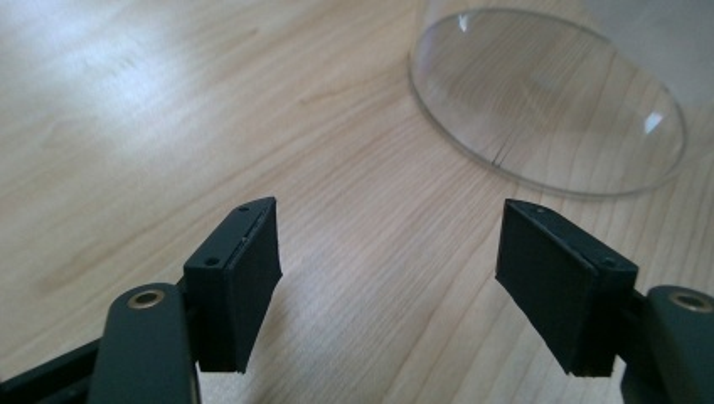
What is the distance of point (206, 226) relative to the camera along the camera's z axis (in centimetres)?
13.0

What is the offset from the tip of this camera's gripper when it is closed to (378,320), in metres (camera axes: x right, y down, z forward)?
(-0.003, 0.031, 0.004)

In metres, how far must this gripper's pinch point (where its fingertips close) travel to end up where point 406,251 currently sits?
0.022

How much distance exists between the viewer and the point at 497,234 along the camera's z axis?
0.139m

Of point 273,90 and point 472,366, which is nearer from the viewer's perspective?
point 472,366

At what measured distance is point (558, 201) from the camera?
0.150 metres

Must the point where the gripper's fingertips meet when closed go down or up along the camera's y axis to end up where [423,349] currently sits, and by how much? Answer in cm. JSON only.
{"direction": "down", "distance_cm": 3.8}

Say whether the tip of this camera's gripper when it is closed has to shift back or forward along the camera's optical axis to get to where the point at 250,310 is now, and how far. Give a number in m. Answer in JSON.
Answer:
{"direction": "back", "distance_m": 0.037}

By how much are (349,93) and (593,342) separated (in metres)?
0.141

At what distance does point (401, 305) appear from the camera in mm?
121

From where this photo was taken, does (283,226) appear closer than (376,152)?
Yes

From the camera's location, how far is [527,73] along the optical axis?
0.195 m

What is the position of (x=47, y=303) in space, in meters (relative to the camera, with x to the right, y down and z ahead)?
(-0.095, 0.031, 0.111)

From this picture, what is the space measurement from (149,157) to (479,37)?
0.601 ft

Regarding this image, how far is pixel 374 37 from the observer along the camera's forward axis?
20.1 cm

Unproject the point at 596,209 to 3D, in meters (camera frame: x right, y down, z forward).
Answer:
(0.099, 0.003, 0.149)

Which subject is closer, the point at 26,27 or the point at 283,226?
the point at 283,226

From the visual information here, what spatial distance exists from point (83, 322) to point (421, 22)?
0.697 feet

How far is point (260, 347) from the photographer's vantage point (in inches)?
4.33

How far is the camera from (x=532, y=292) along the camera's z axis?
83 millimetres

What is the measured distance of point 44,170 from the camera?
137 millimetres

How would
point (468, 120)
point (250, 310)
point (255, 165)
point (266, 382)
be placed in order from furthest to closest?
point (468, 120) > point (255, 165) > point (266, 382) > point (250, 310)

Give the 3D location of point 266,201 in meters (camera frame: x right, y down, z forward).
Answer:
(-0.023, 0.000, 0.095)

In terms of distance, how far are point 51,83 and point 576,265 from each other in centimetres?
21.2

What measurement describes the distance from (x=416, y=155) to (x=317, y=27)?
0.331 feet

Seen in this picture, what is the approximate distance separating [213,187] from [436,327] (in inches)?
3.76

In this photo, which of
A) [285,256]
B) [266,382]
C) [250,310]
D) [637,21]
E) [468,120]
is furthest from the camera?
[637,21]
